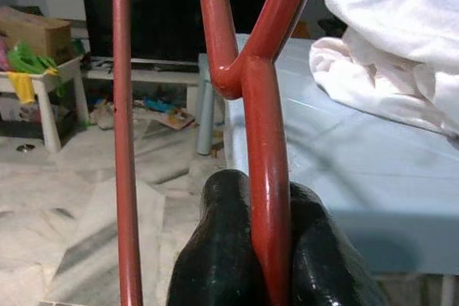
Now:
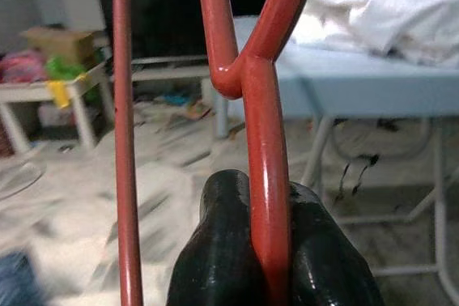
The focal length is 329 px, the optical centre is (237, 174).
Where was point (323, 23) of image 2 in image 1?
[373, 74]
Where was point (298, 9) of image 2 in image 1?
on the gripper
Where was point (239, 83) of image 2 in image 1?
on the gripper
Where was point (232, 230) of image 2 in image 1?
on the gripper
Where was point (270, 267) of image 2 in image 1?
on the gripper
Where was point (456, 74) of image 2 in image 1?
out of view
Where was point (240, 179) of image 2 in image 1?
on the gripper
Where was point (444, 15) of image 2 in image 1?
out of view
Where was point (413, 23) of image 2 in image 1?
out of view
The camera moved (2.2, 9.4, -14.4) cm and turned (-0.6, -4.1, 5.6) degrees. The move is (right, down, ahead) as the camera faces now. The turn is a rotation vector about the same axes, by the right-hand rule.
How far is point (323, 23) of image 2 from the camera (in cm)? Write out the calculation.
Match in image 1: (373, 74)
Lens distortion: small
Corrected for the turn = (373, 74) rotated by (0.6, 4.1, -5.6) degrees = (391, 53)
Disparity in x = 391 - 323 = 68 px
Pixels from centre = 391 - 237 = 154 px
Depth = (focal length · move right - pixels from centre · move ahead) / disparity = (329 · 2.2 - 154 · (-14.4)) / 68 = (723.8 - (-2217.6)) / 68 = 2941.4 / 68 = 43.3 cm
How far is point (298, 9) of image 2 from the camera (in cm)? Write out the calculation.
Match in image 1: it moves with the camera, so can't triangulate
Depth ≈ 6.4 cm
